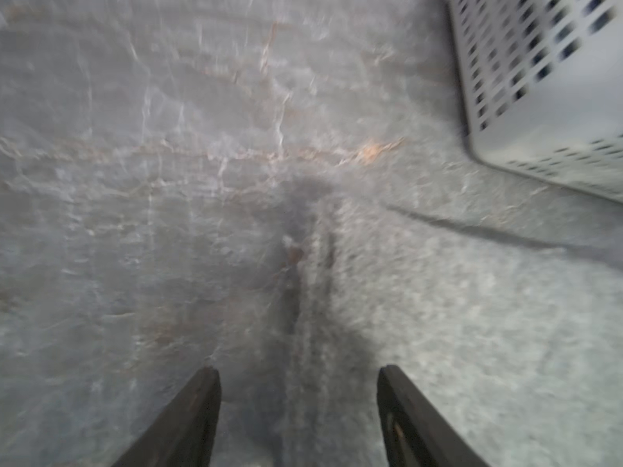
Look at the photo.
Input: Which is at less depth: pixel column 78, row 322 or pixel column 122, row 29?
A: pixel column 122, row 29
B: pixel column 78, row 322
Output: B
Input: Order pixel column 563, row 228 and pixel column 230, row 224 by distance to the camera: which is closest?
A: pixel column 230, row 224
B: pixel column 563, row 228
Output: A
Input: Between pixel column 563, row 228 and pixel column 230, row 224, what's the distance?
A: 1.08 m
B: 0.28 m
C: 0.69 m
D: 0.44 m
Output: B
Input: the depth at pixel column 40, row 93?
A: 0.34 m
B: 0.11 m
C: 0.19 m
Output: B
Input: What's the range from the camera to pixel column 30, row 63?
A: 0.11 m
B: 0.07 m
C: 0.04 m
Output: A
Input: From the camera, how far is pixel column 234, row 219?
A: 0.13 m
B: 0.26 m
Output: A
